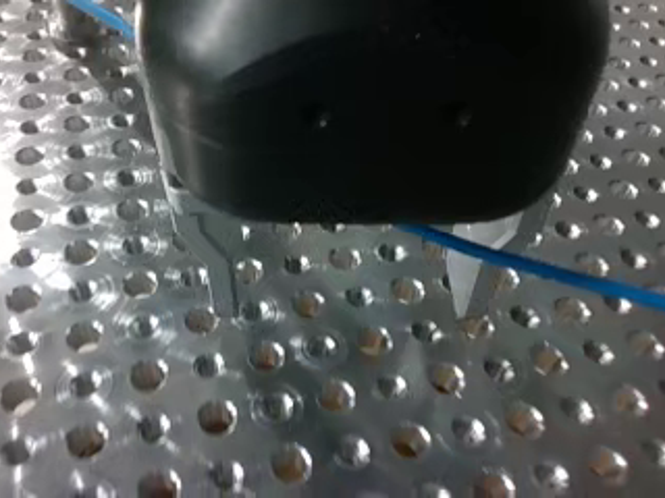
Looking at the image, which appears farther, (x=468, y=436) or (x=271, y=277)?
(x=271, y=277)

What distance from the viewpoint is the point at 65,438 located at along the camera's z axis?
136mm

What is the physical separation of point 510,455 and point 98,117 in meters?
0.163

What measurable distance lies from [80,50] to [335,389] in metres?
0.165

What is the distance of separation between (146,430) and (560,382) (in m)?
0.101

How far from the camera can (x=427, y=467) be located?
0.141 m

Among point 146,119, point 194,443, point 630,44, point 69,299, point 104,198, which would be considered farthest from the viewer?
point 630,44

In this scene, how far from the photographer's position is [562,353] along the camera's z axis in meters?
0.166

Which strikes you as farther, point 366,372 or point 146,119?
point 146,119

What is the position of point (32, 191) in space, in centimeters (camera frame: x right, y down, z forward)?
(-8.9, -1.7, 18.4)

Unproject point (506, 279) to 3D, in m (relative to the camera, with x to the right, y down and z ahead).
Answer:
(0.049, 0.009, 0.181)

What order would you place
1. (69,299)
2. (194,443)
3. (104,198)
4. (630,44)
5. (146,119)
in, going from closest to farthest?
(194,443) < (69,299) < (104,198) < (146,119) < (630,44)

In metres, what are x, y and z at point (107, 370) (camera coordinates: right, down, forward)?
(-0.054, 0.029, 0.148)

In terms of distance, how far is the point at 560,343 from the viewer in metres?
0.168

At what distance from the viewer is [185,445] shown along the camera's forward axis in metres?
0.138

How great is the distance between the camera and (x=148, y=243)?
0.575 feet

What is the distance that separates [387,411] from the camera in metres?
0.149

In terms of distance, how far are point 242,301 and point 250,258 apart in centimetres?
1.5

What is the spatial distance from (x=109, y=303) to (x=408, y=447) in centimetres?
8.3

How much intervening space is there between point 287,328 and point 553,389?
0.068m

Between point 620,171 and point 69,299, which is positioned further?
point 620,171

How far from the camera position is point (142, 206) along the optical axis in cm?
18.5

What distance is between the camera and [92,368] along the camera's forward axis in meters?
0.148
